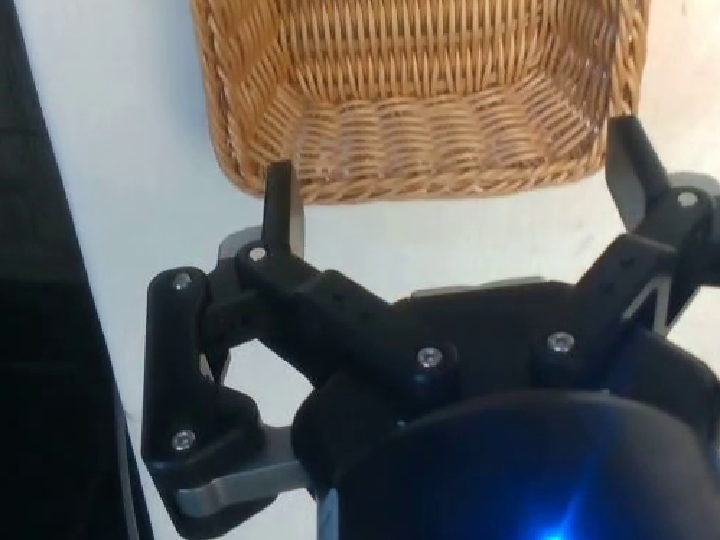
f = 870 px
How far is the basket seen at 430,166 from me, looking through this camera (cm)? 42.8
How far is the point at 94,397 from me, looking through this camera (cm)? 146.2
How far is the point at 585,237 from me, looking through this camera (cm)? 51.4
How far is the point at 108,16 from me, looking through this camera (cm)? 44.7
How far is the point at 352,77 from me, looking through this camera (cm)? 43.8
